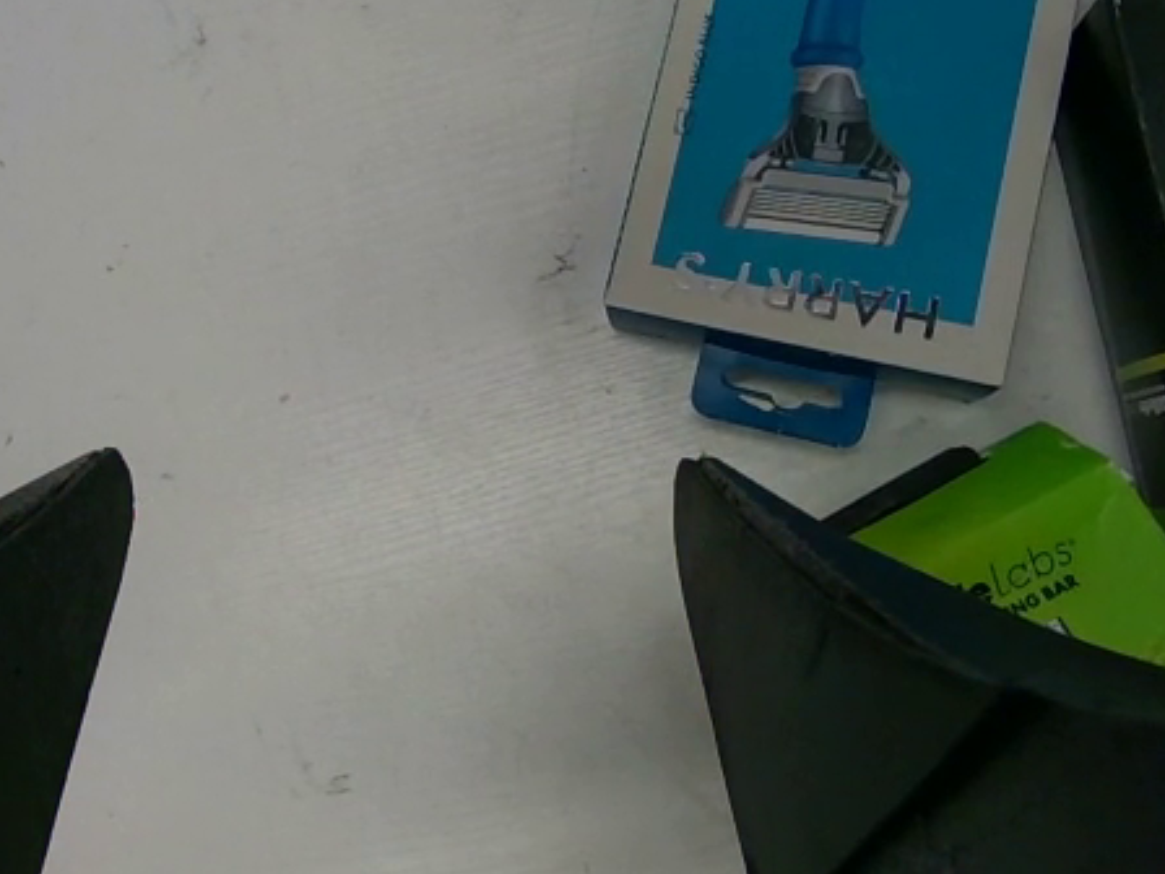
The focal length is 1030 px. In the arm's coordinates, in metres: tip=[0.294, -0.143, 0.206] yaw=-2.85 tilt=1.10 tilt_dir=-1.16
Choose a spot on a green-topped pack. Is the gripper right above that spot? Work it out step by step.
Green-topped pack: pixel (1044, 531)
Going straight down, the gripper lands at: (565, 521)
Error right in the picture ≈ 0.125 m
Error up in the picture ≈ -0.004 m
Picture right, in the arm's axes = (cos(yaw), sin(yaw)) = (cos(-2.85), sin(-2.85)) = (-0.958, -0.287)
Picture up, in the arm's axes = (-sin(yaw), cos(yaw)) = (0.287, -0.958)
Move = error right * picture right + error up * picture up = 0.125 * (-0.958, -0.287) + (-0.004) * (0.287, -0.958) = (-0.121, -0.032) m
Target = tip + move = (0.294, -0.143) + (-0.121, -0.032) = (0.173, -0.175) m
Distance to move = sqrt((-0.121)^2 + (-0.032)^2) = 0.125 m
Lined up (within 0.02 m)? 0.125 >= 0.02, so no
